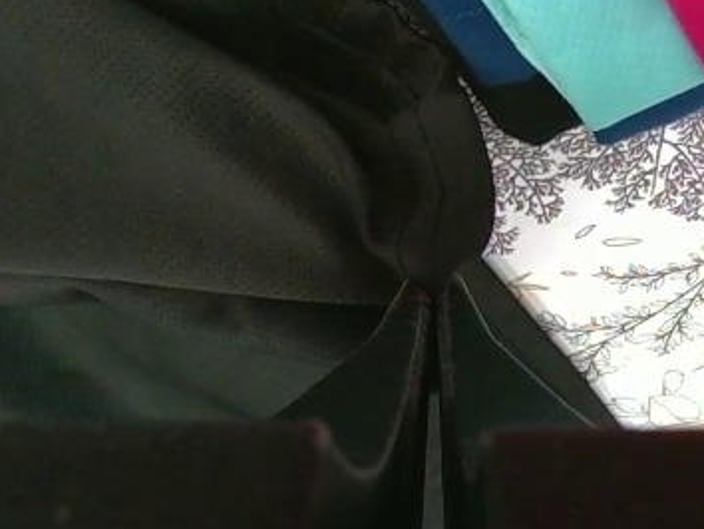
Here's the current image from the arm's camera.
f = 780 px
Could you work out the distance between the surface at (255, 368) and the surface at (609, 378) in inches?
4
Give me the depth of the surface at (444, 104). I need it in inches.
6
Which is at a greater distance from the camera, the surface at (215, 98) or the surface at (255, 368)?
surface at (255, 368)
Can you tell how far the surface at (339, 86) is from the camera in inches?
6
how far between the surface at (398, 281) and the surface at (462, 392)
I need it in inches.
3
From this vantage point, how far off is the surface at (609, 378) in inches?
9
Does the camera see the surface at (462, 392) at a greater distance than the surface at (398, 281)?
No.
